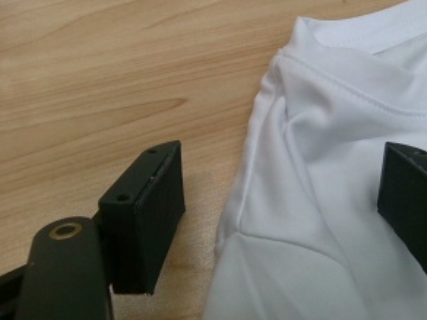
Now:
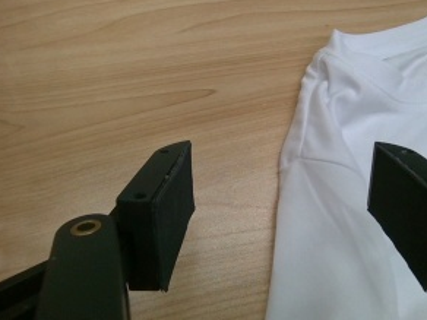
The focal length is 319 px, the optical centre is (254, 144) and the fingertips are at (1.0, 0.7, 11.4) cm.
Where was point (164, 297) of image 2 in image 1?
out of view
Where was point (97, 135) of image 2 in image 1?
[23, 170]
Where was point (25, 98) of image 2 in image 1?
out of view
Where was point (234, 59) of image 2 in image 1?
[215, 55]
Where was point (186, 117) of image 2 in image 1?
[143, 139]
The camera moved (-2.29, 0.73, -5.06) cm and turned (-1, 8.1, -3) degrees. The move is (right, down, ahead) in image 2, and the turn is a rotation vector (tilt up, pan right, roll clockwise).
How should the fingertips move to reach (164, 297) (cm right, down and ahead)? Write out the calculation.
Match in image 1: out of view, so can't triangulate
Depth ~ 12.3 cm
Right of the camera = (x - centre x) * depth / focal length = (164 - 254) * 12.3 / 319 = -3.5 cm
Down from the camera = (y - centre y) * depth / focal length = (297 - 144) * 12.3 / 319 = 5.9 cm
From the fingertips = (right, down, depth) - fingertips = (-3.5, 5.9, 12.3) - (1.0, 0.7, 11.4) = (-4.5, 5.2, 0.9) cm
If I closed now, would that point be between the fingertips? no
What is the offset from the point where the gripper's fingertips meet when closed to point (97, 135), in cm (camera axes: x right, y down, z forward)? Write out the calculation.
Match in image 1: (23, 170)
Lens distortion: small
With the camera's turn undone = (23, 170) rotated by (1, -8.1, 3) degrees = (-55, 152)
Shift in x = -55 - 97 = -152 px
Pixels from centre = -55 - 254 = -309 px
Depth = (focal length * move right - pixels from centre * move ahead) / shift = (319 * (-2.29) - (-309) * (-5.06)) / (-152) = (-730.51 - 1563.54) / (-152) = -2294.05 / (-152) = 15.1 cm
Right of the camera = (x - centre x) * depth / focal length = (97 - 254) * 15.1 / 319 = -7.4 cm
Down from the camera = (y - centre y) * depth / focal length = (135 - 144) * 15.1 / 319 = -0.4 cm
From the fingertips = (right, down, depth) - fingertips = (-7.4, -0.4, 15.1) - (1.0, 0.7, 11.4) = (-8.4, -1.1, 3.7) cm
If I closed now, would that point be between the fingertips? no
